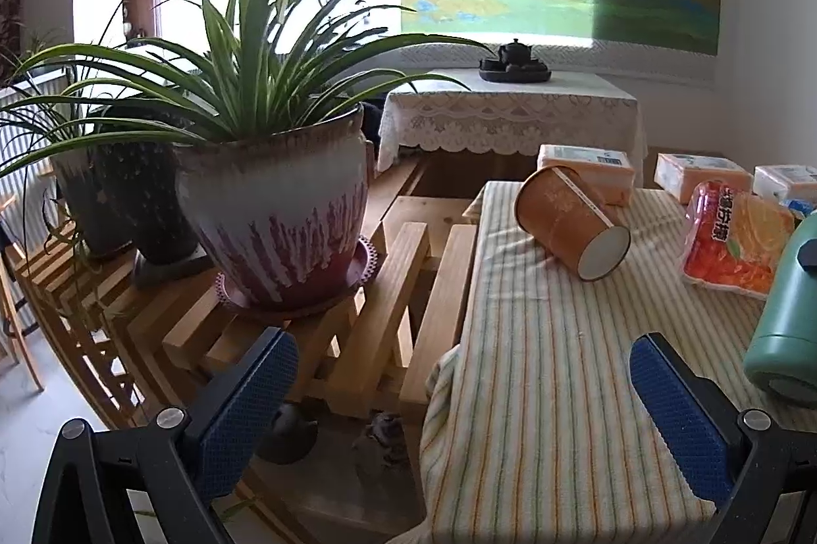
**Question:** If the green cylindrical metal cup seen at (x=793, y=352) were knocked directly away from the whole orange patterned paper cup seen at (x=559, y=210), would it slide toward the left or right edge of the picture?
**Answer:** right

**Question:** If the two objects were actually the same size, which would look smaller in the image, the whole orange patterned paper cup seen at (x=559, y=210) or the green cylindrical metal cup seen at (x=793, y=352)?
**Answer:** the whole orange patterned paper cup

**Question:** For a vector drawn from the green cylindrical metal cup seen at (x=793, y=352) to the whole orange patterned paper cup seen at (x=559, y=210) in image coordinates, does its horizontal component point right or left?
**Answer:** left

